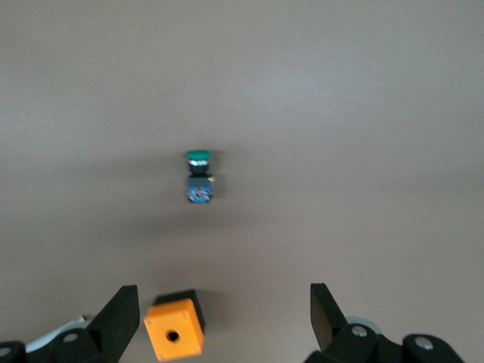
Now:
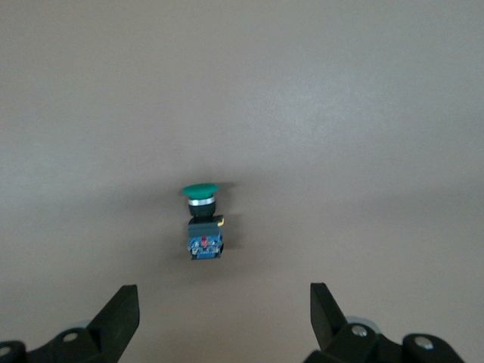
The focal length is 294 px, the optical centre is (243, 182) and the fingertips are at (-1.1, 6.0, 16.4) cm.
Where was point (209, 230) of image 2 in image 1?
[203, 183]
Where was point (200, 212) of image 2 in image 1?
[197, 170]
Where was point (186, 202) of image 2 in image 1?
[187, 161]
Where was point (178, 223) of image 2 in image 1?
[179, 177]
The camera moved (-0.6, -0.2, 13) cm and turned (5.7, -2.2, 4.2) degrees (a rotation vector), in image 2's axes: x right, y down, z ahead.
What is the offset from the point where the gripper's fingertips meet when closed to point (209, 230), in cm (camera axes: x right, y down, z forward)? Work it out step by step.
Match in image 1: (203, 183)
Lens distortion: small
With the camera's turn undone = (203, 183) rotated by (-5.7, 2.2, -4.2) degrees = (215, 215)
Parallax in y = 215 - 230 = -15 px
Pixels from centre = 215 - 182 = 33 px
Depth = (focal length × move down - pixels from centre × move ahead) / parallax = (294 × (-0.2) - 33 × 13) / (-15) = (-58.8 - 429) / (-15) = -487.8 / (-15) = 32.5 cm
Right of the camera = (x - centre x) × depth / focal length = (209 - 243) × 32.5 / 294 = -3.8 cm
Down from the camera = (y - centre y) × depth / focal length = (230 - 182) × 32.5 / 294 = 5.3 cm
From the fingertips = (right, down, depth) - fingertips = (-3.8, 5.3, 32.5) - (-1.1, 6.0, 16.4) = (-2.7, -0.7, 16.1) cm
Between the fingers? no
